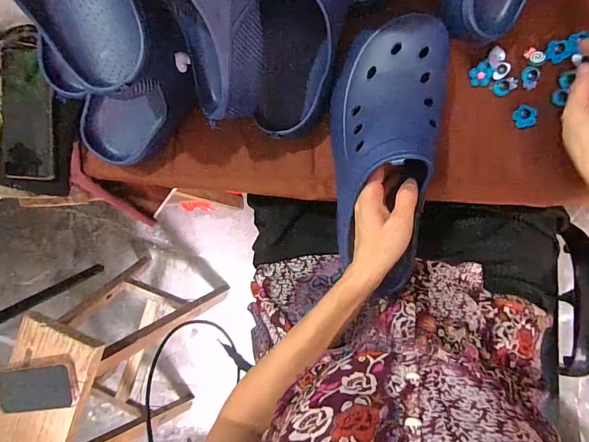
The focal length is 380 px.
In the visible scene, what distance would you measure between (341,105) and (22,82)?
489 mm

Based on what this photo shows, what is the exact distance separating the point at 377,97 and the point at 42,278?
4.792ft

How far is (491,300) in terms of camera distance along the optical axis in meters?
0.496

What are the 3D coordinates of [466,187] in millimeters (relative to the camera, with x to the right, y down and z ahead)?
(211, -41, 454)

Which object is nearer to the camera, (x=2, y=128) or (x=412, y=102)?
(x=412, y=102)

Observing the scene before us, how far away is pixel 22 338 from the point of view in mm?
752

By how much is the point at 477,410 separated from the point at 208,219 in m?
0.999

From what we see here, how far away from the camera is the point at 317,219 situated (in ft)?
1.802

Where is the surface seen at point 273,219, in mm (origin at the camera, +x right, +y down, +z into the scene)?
(-32, -2, 576)

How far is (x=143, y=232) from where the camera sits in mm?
1257

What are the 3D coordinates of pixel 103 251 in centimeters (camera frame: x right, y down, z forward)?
(-64.8, 10.1, 131.0)

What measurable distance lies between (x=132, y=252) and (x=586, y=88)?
126.0 cm

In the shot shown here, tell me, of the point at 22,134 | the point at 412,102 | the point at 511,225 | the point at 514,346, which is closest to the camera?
the point at 412,102

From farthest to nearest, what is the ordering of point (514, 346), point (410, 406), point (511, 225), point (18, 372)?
1. point (18, 372)
2. point (511, 225)
3. point (514, 346)
4. point (410, 406)

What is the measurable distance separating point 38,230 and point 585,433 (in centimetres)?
178.8

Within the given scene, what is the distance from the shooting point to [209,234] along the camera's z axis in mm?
1213

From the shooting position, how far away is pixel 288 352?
0.403m

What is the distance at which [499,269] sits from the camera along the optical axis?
537 mm

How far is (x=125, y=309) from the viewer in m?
1.325

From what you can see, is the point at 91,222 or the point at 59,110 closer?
the point at 59,110

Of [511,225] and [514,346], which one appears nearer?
[514,346]

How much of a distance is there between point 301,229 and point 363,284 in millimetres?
197

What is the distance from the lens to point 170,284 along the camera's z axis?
1228 mm
